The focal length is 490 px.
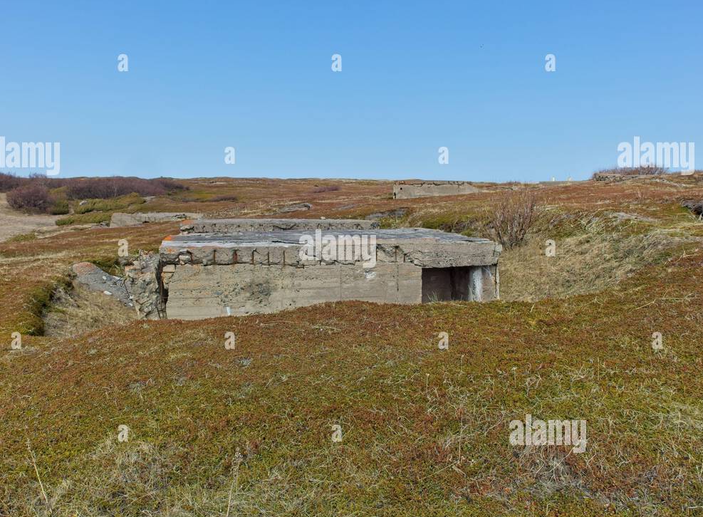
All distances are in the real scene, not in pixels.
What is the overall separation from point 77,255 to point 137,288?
12768mm

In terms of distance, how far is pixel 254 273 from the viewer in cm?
1010

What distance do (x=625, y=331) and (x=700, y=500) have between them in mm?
3994

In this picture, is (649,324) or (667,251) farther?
(667,251)

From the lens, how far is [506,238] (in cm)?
1899

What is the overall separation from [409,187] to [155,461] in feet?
129

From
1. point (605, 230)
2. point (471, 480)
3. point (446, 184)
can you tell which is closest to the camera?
point (471, 480)

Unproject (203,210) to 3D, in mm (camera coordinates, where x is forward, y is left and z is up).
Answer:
(47889, 14538, 4667)

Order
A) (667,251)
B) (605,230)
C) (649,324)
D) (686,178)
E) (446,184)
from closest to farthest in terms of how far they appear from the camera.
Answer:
(649,324) → (667,251) → (605,230) → (686,178) → (446,184)

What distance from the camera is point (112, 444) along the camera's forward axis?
5.07 metres

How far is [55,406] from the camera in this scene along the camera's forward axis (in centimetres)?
591

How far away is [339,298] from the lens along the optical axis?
10.4 m

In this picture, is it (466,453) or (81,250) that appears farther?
(81,250)

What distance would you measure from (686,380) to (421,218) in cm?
2007

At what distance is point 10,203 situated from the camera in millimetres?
52780

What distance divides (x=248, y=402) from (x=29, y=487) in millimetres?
2321

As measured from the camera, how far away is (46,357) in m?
7.80

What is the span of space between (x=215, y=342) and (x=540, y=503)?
5.38 metres

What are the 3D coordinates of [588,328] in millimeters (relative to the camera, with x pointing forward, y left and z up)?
(8248, -3959, -1182)

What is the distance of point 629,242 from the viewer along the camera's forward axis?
50.4 feet

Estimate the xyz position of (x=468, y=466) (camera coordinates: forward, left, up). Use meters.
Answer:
(4.77, -1.15, -2.05)

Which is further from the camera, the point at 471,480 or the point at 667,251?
the point at 667,251

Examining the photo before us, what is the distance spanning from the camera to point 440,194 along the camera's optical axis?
43347 mm
